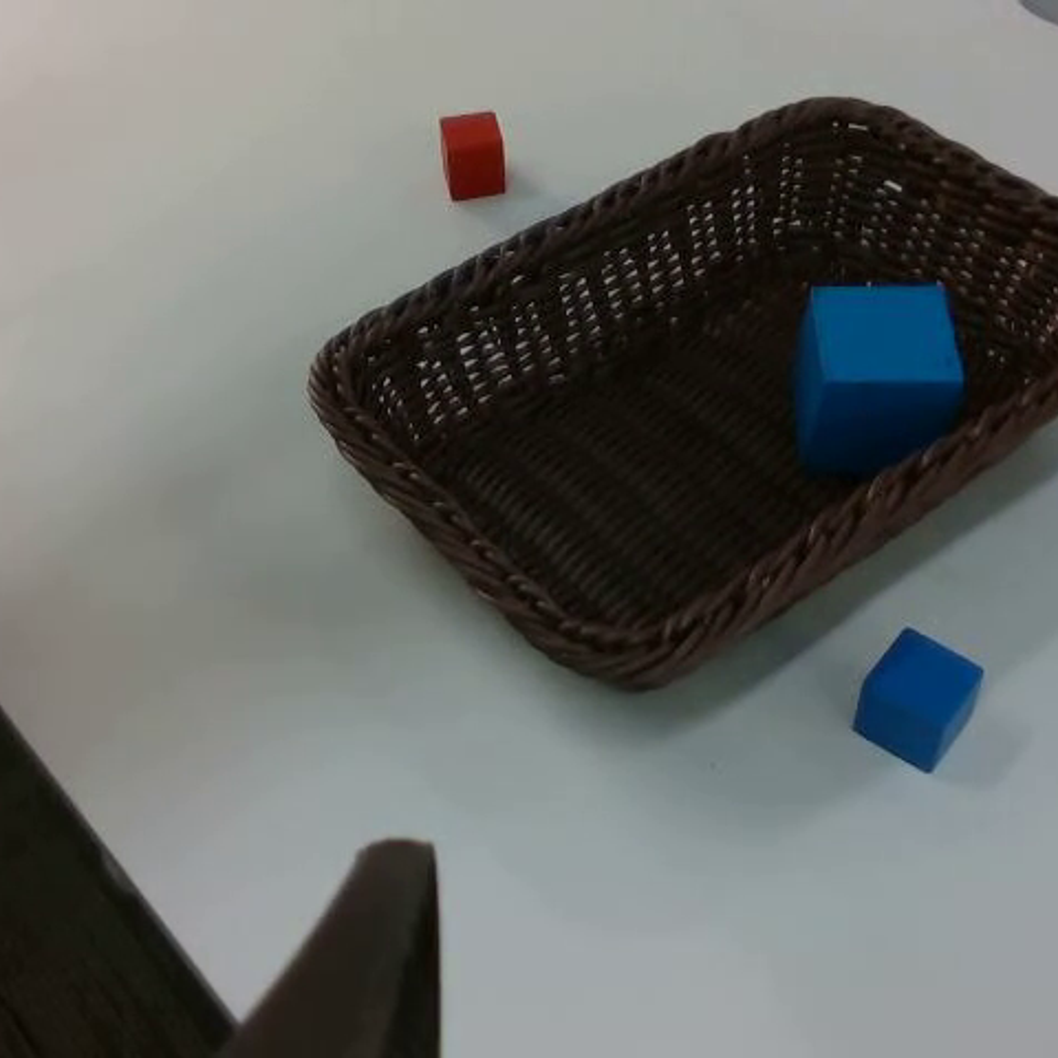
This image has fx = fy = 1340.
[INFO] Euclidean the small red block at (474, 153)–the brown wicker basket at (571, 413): 18 cm
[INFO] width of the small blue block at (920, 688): 3 cm
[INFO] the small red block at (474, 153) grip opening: 3 cm
